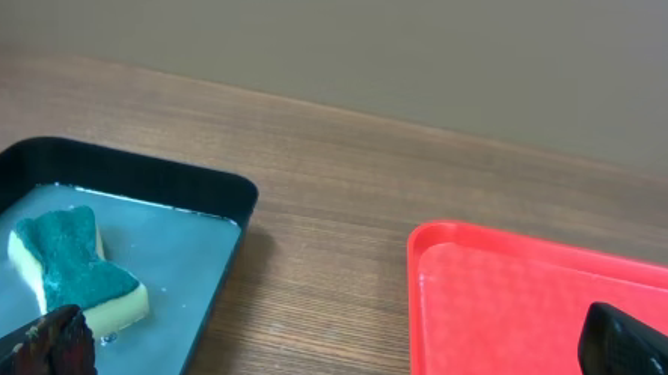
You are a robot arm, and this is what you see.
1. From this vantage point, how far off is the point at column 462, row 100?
~0.589 meters
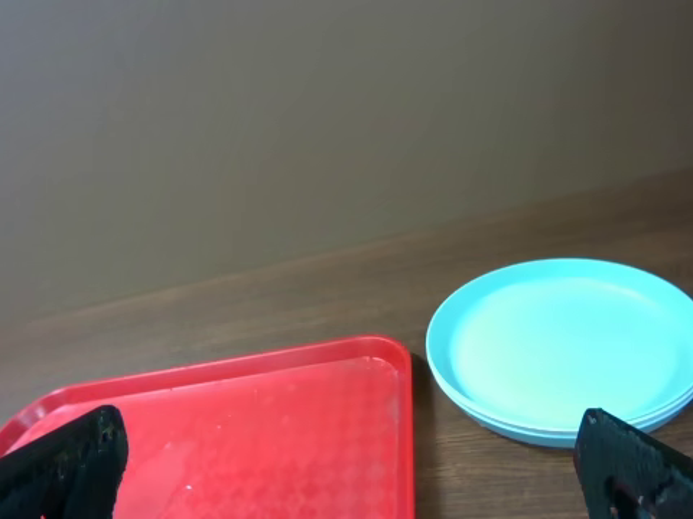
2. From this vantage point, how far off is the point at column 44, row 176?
~0.629 meters
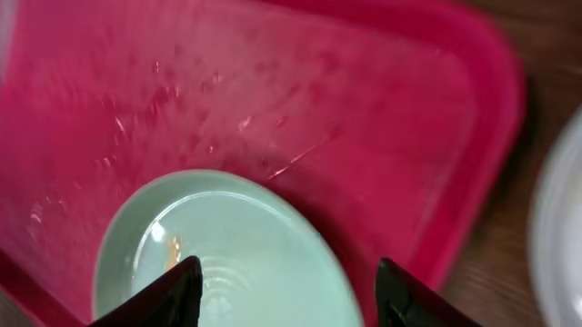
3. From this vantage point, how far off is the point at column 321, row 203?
~0.163 meters
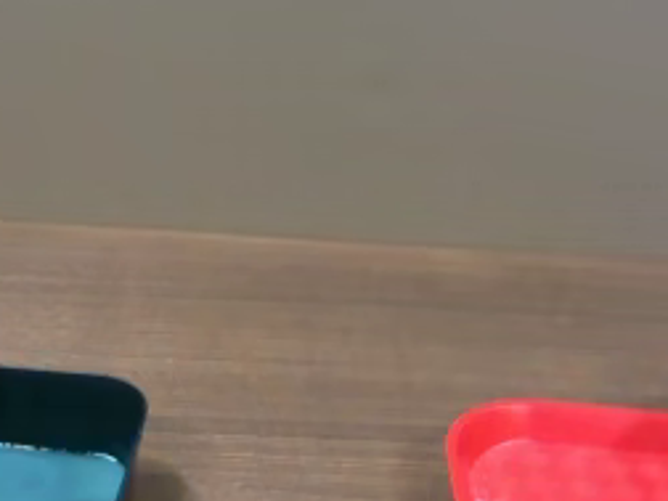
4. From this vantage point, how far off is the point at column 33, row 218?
~0.611 meters
